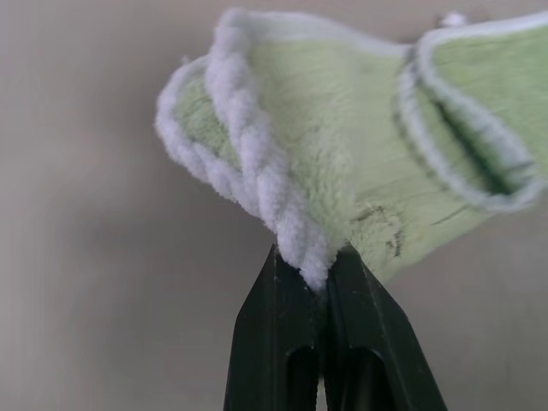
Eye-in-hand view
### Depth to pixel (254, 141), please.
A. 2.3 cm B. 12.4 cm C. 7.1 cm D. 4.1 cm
C

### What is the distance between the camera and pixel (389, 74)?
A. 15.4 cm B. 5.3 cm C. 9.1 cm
A

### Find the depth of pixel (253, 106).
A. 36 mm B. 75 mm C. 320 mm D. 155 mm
B

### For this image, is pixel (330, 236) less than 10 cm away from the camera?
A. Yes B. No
A

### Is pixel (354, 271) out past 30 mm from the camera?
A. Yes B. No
A

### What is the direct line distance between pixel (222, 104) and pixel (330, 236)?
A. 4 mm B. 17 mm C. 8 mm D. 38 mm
D

